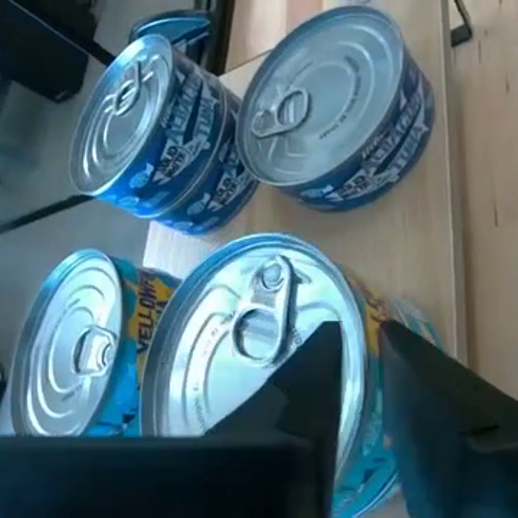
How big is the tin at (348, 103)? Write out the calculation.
Physical size ≈ 7.8 cm
Edges: (261, 181), (408, 51)
Apparent size = √((408 − 261)² + (181 − 51)²) = 196 px
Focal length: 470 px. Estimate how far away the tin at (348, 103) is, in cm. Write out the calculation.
Distance = focal length × physical size / apparent size = 470 × 7.8 / 196 = 18.7 cm
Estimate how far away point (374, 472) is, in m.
0.120
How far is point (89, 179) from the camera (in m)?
0.225
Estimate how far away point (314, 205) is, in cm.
21.0
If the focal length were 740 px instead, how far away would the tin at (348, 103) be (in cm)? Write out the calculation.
Distance = focal length × physical size / apparent size = 740 × 7.8 / 196 = 29.4 cm
